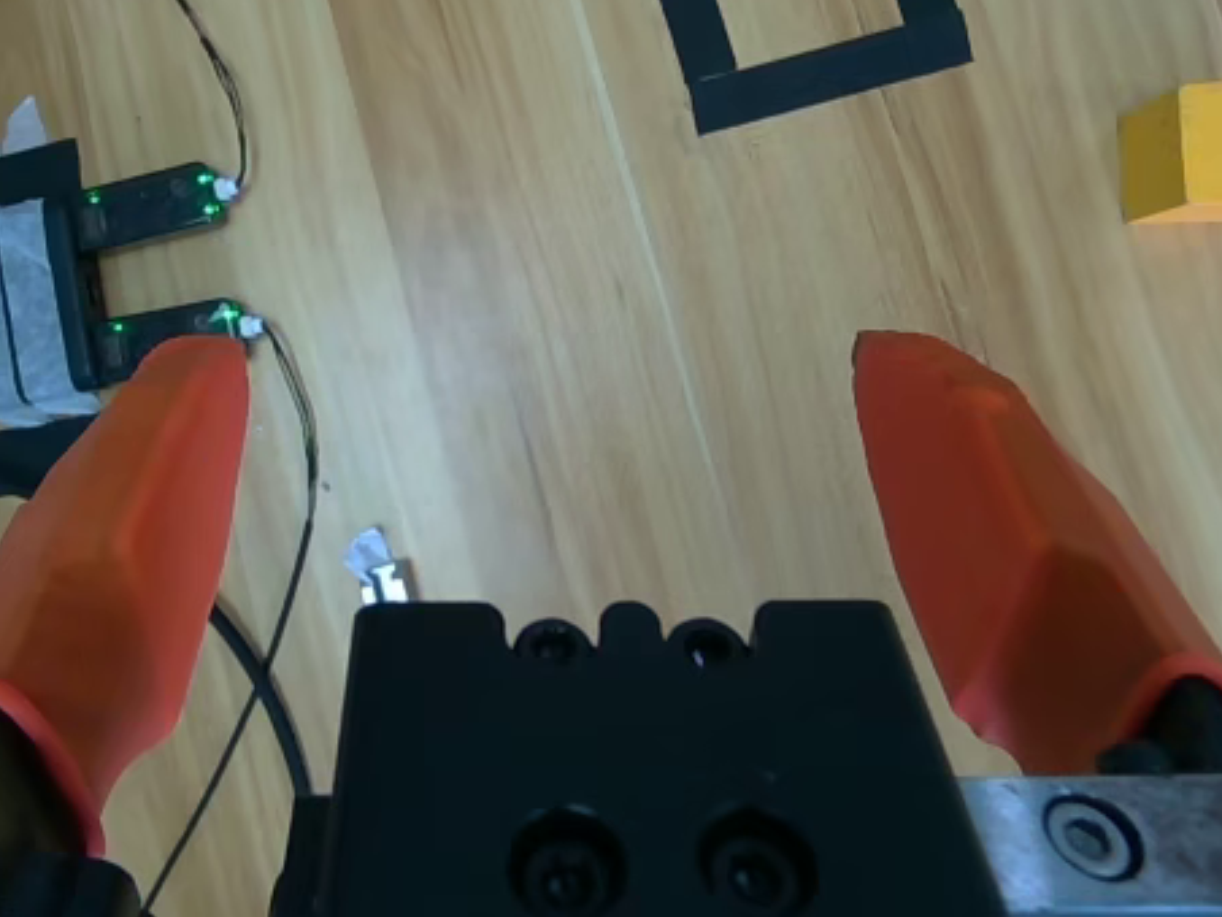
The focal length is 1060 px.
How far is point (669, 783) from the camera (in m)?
0.07
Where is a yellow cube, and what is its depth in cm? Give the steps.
Position in the image: (1217, 152)
Edge pixels: (1213, 85), (1217, 220)
Apparent span = sqrt((1217 - 1213)**2 + (220 - 85)**2) = 135 px
True span ~ 4.4 cm
Depth = focal length * true span / apparent span = 1060 * 4.4 / 135 = 34.5 cm
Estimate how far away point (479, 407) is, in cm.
38.6
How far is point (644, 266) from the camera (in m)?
0.39
